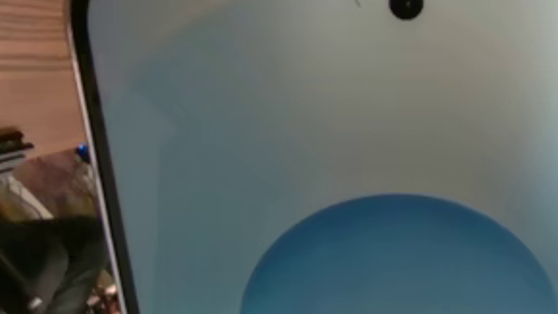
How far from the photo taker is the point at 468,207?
0.236ft

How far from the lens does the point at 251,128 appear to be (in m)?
0.074

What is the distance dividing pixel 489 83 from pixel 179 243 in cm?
4.2

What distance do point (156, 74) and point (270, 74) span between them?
0.041 ft

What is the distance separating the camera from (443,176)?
0.235 ft

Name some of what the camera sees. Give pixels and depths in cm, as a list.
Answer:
- phone (397, 232): 7.5 cm

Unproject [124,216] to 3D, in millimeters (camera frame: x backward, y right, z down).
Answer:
(-80, -18, 7)

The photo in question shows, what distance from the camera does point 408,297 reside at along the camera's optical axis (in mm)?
77

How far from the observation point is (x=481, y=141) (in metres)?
0.069

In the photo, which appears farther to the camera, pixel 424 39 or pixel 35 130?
pixel 35 130

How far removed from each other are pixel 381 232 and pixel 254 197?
0.016 metres

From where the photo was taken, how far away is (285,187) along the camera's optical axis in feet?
0.248

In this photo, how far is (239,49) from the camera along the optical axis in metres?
0.071

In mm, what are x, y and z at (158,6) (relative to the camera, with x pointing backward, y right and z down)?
(-72, -12, -16)

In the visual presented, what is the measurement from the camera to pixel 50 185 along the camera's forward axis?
8.185ft

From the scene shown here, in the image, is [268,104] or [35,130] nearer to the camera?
[268,104]
